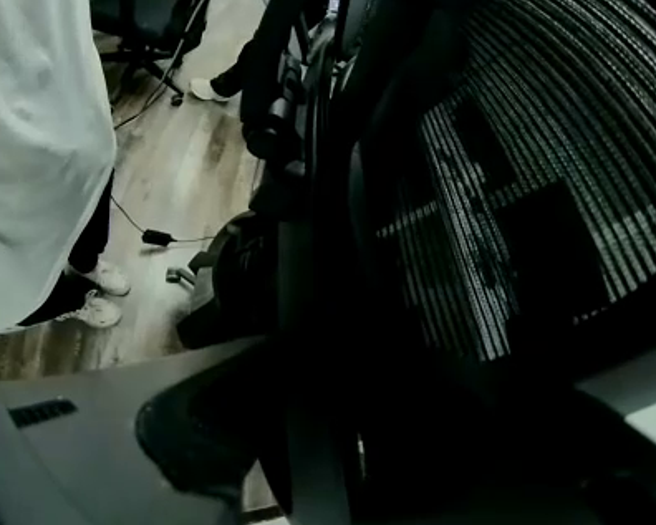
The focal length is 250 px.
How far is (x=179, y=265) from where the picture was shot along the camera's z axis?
94.4 centimetres

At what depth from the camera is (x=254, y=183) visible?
50.42 inches

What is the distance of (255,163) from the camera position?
1.32 meters

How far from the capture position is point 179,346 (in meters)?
0.87

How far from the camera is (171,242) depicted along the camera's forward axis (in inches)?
37.07
